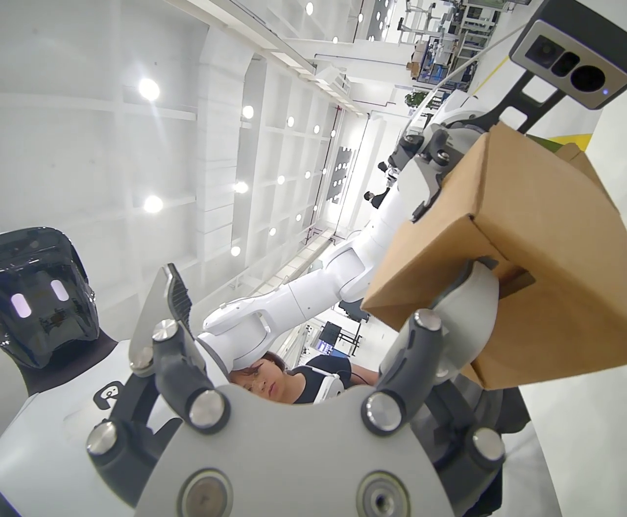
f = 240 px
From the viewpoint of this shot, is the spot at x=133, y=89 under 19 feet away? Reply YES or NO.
YES
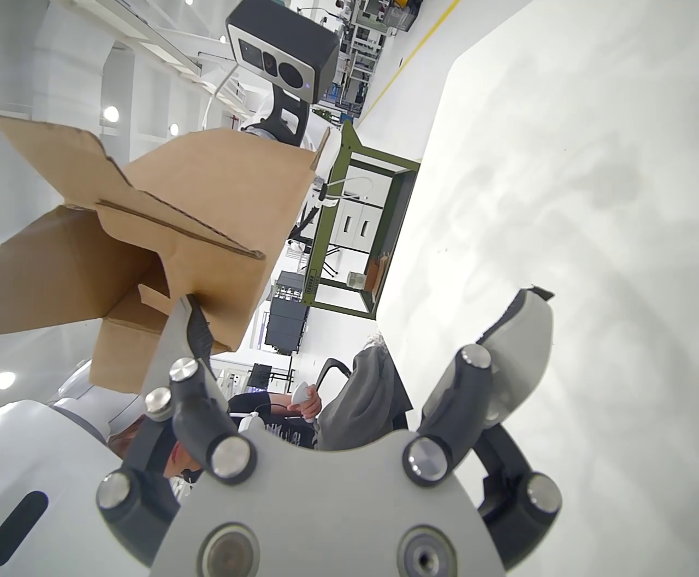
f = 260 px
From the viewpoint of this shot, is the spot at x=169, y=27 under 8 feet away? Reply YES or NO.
NO
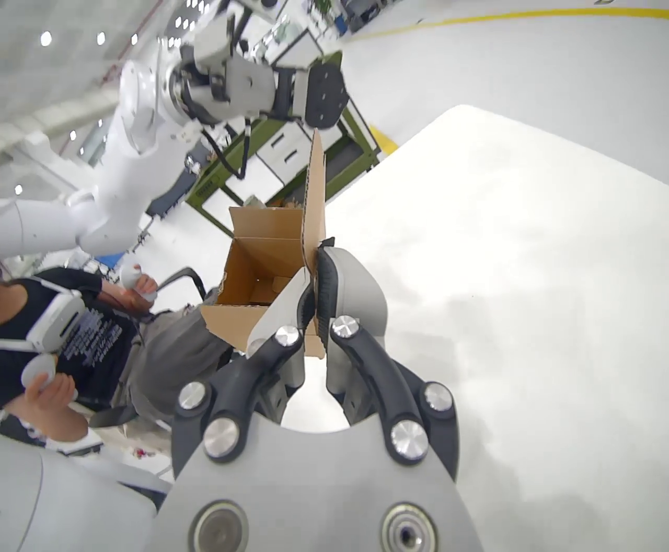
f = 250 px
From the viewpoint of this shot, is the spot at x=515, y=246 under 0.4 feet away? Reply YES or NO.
NO
